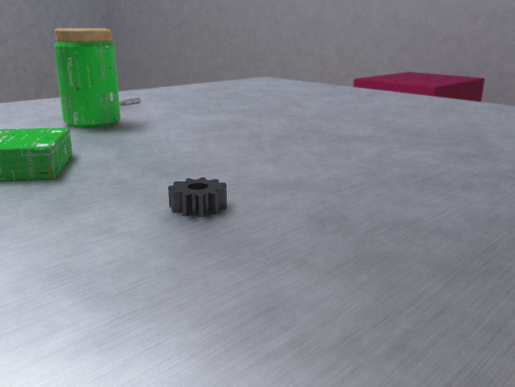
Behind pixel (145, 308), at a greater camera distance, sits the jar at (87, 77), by 15 inches.
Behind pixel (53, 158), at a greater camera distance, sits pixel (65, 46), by 6 inches.
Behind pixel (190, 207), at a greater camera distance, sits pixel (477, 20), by 90 inches.
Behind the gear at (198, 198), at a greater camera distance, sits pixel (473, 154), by 7 inches.
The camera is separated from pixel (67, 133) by 19 inches.
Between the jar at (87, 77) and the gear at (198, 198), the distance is 14 inches.
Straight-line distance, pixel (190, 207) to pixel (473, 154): 13 inches.
